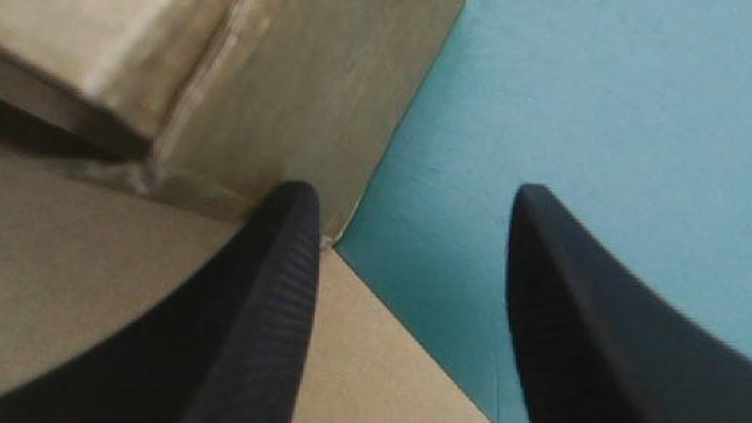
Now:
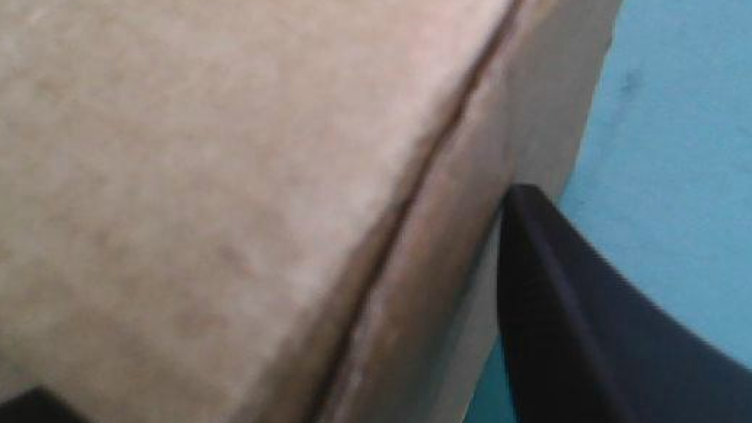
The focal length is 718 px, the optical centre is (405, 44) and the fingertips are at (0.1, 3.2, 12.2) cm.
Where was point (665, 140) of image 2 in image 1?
out of view
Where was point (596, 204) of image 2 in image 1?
[491, 22]
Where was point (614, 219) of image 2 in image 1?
[505, 34]
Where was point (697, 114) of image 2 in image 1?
out of view
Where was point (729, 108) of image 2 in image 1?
out of view
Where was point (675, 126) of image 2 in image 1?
out of view
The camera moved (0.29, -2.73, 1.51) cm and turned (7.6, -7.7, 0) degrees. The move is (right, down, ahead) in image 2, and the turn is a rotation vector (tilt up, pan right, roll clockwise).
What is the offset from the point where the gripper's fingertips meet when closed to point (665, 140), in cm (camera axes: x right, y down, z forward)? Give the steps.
Match in image 1: out of view, so can't triangulate
Estimated depth ~ 25.1 cm
Right of the camera = (x - centre x) * depth / focal length = (665 - 405) * 25.1 / 718 = 9.1 cm
Down from the camera = (y - centre y) * depth / focal length = (140 - 44) * 25.1 / 718 = 3.4 cm
From the fingertips = (right, down, depth) - fingertips = (9.1, 3.4, 25.1) - (0.1, 3.2, 12.2) = (9.0, 0.2, 12.9) cm
Between the fingers? no
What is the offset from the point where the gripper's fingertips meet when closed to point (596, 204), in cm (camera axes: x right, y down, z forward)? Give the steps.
Match in image 1: (491, 22)
Lens distortion: small
With the camera's turn undone = (491, 22) rotated by (-7.6, 7.7, 0) degrees = (592, 118)
Disparity in y = 118 - 204 = -86 px
Pixels from centre = 118 - 44 = 74 px
Depth = (focal length * move down - pixels from centre * move ahead) / disparity = (718 * (-2.73) - 74 * 1.51) / (-86) = (-1960.14 - 111.74) / (-86) = -2071.88 / (-86) = 24.1 cm
Right of the camera = (x - centre x) * depth / focal length = (596 - 405) * 24.1 / 718 = 6.4 cm
Down from the camera = (y - centre y) * depth / focal length = (204 - 44) * 24.1 / 718 = 5.4 cm
From the fingertips = (right, down, depth) - fingertips = (6.4, 5.4, 24.1) - (0.1, 3.2, 12.2) = (6.3, 2.2, 11.9) cm
Between the fingers? no
